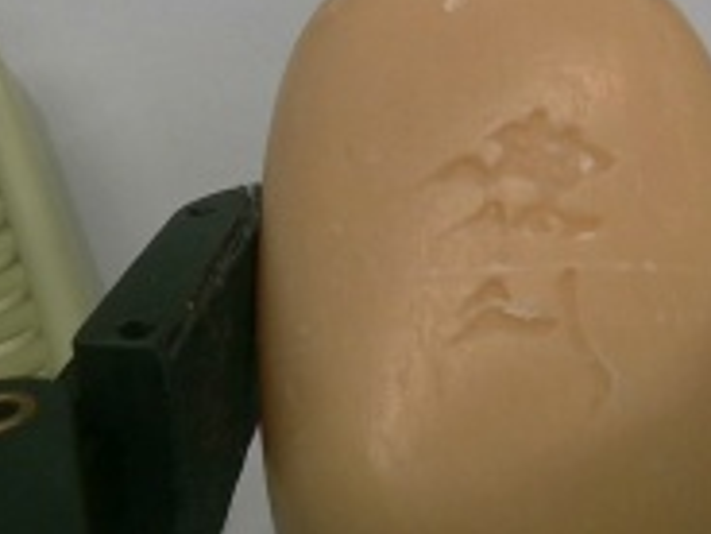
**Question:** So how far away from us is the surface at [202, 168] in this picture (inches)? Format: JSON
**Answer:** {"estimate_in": 8.5}

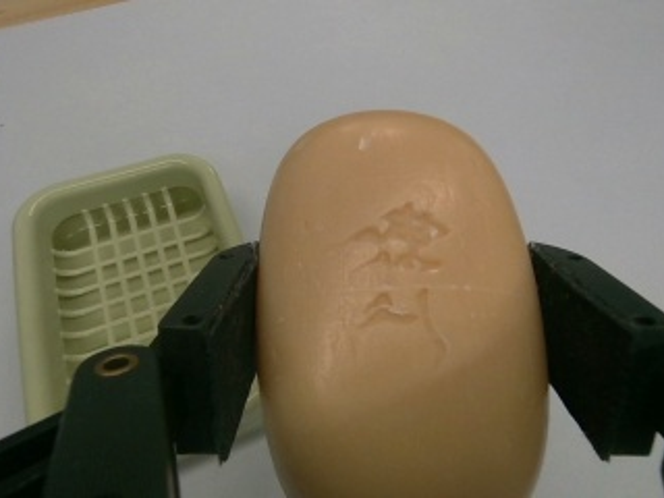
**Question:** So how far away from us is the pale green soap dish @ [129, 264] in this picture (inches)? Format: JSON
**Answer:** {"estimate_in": 7.8}

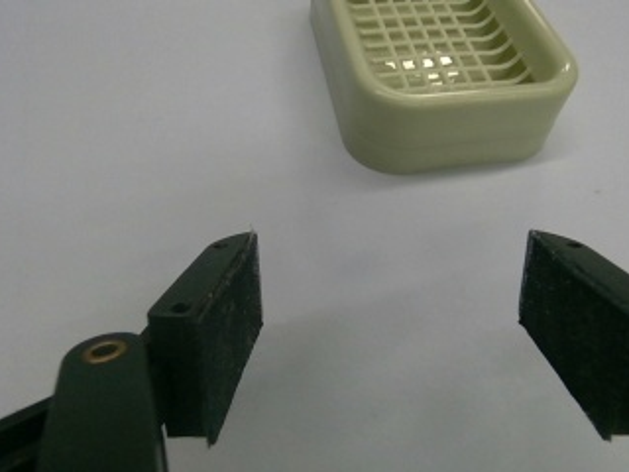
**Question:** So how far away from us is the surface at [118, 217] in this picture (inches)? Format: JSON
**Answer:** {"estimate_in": 5.9}

